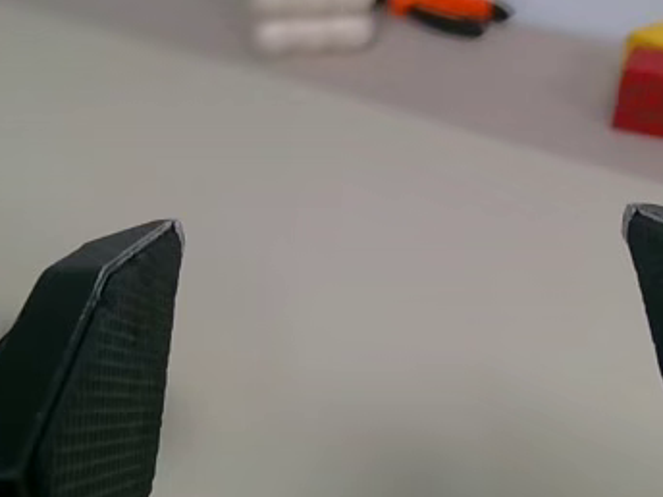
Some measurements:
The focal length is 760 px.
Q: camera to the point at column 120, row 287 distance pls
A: About 78 millimetres
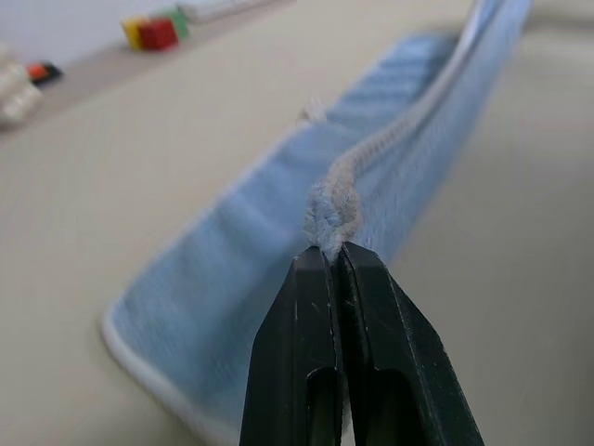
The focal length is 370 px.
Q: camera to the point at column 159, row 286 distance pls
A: About 189 millimetres
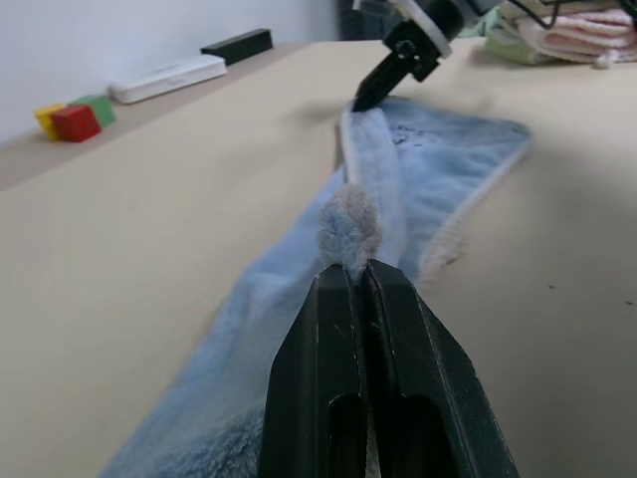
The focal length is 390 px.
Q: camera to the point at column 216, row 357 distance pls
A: About 190 millimetres
